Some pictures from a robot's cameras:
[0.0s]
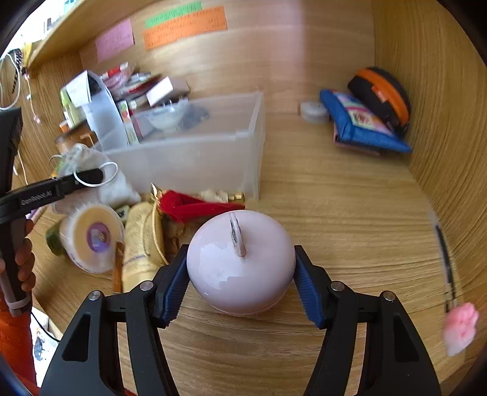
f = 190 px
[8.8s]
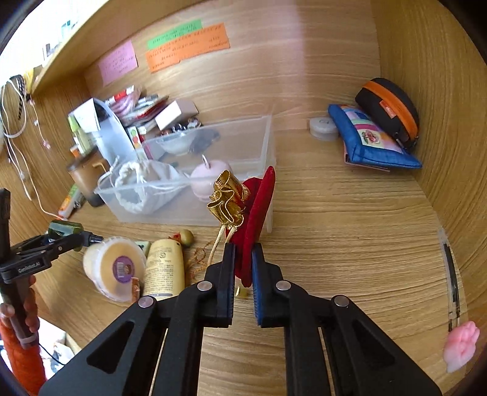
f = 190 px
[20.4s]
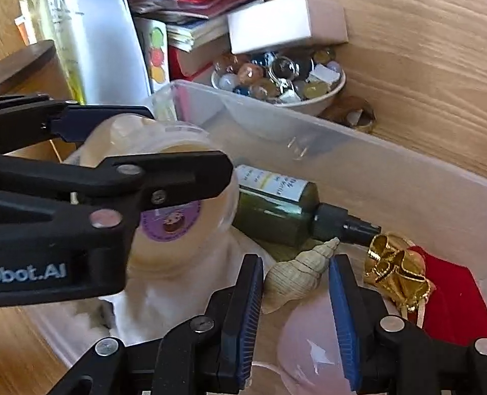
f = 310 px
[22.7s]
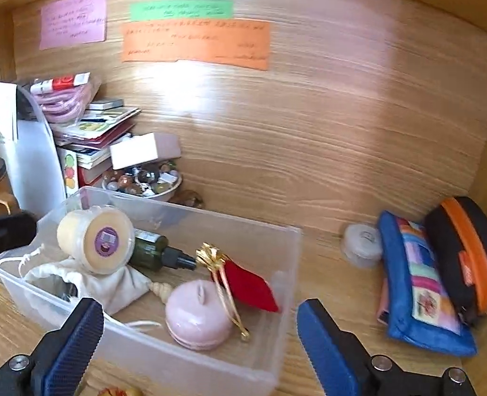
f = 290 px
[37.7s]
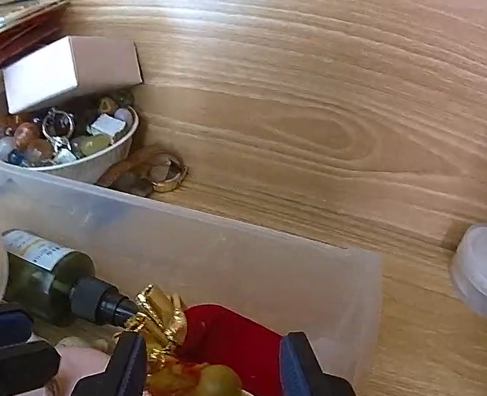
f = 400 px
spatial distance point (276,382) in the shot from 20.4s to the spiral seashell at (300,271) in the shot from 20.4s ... 2.8 inches
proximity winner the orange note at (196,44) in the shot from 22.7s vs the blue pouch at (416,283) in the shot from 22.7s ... the blue pouch
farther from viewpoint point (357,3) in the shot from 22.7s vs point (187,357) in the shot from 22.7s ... point (357,3) in the shot from 22.7s
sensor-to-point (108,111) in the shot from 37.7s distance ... 10.4 inches
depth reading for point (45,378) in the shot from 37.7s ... 4.1 inches
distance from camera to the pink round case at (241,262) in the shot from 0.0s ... 3.3 inches
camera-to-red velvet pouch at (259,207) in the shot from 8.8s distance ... 4.5 inches
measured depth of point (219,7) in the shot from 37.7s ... 9.6 inches
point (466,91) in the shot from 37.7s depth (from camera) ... 8.6 inches
